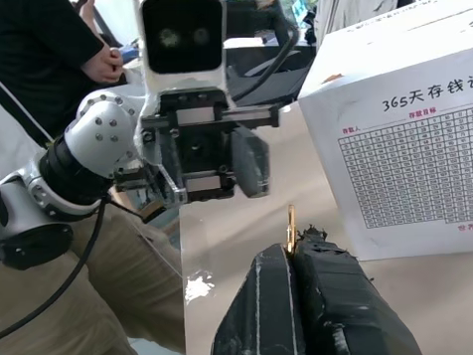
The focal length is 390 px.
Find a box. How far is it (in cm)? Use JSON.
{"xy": [438, 122], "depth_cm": 20.9}
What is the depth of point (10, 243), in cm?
30.6
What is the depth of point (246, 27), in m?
0.216
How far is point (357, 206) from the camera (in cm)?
26.9
